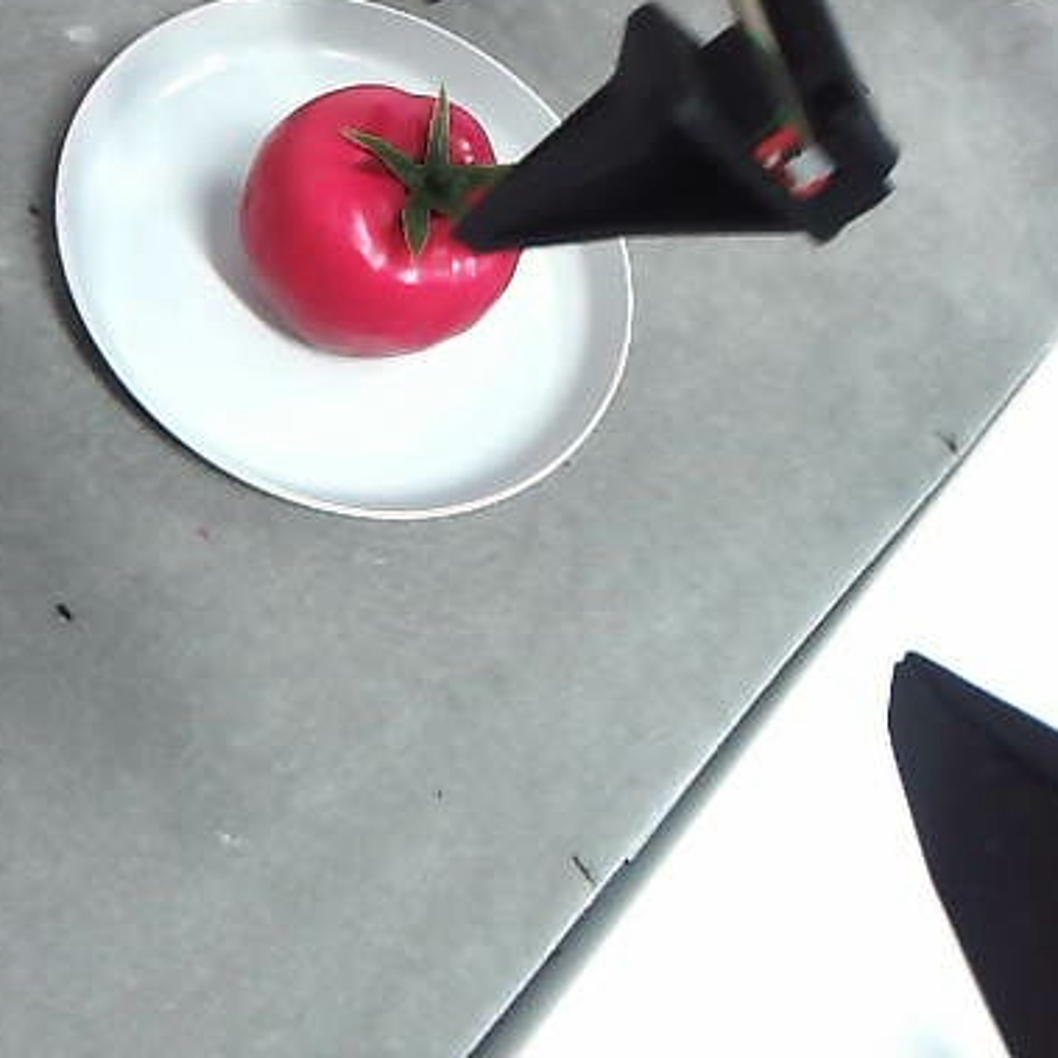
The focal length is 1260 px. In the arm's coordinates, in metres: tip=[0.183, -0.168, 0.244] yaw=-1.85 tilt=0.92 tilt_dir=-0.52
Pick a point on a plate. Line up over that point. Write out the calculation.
Plate: at (213, 361)
Going straight down, the gripper lands at: (161, 963)
Gap right in the image ≈ -0.003 m
Gap up in the image ≈ 0.162 m
Image right, in the arm's axes = (cos(yaw), sin(yaw)) = (cos(-1.85), sin(-1.85)) = (-0.276, -0.961)
Image up, in the arm's axes = (-sin(yaw), cos(yaw)) = (0.961, -0.276)
Move = gap right * image right + gap up * image up = -0.003 * (-0.276, -0.961) + 0.162 * (0.961, -0.276) = (0.157, -0.042) m
Target = tip + move = (0.183, -0.168) + (0.157, -0.042) = (0.340, -0.210) m
Distance to move = sqrt(0.157^2 + (-0.042)^2) = 0.163 m
Lined up already (within 0.02 m)? 0.163 >= 0.02, so no
